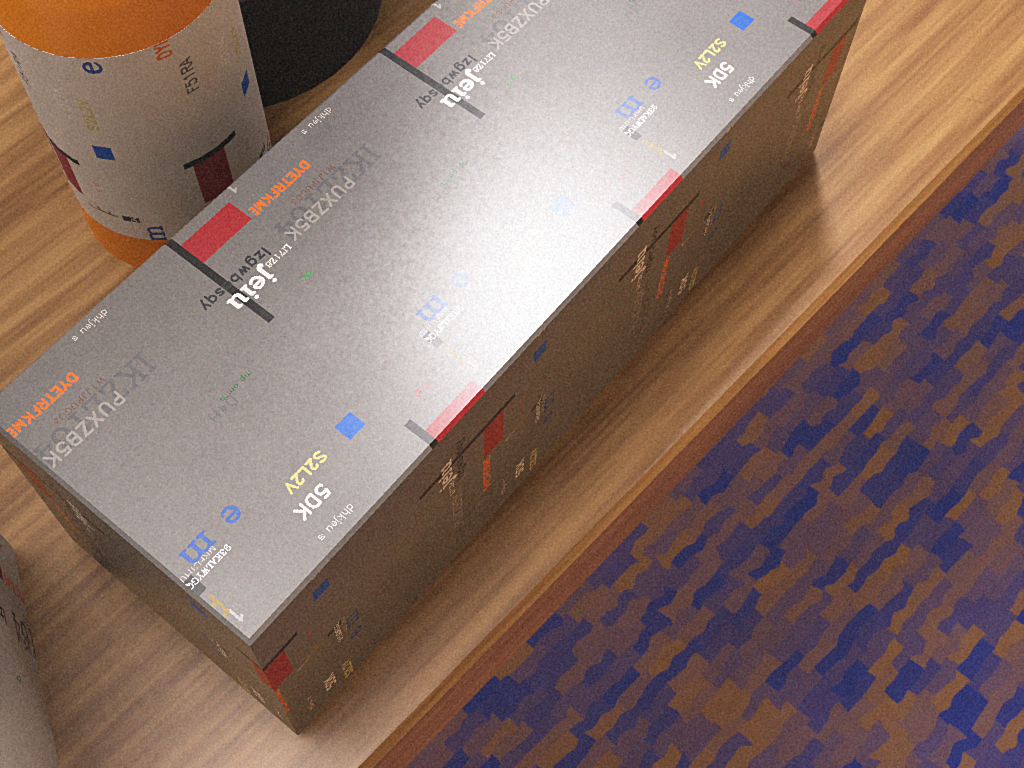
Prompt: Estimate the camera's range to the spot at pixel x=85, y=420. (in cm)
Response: Roughly 25.1 cm.

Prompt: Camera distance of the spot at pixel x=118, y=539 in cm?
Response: About 24.8 cm from the camera.

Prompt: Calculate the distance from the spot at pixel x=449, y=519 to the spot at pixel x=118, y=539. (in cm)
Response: 7.0 cm

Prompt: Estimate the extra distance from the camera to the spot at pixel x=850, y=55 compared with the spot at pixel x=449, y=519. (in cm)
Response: My estimate is 9.3 cm.

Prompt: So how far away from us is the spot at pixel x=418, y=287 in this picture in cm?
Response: I'd say 26.5 cm.

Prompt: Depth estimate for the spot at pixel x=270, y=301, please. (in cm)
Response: That's 26.3 cm.

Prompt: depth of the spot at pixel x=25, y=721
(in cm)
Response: It's 27.1 cm away.

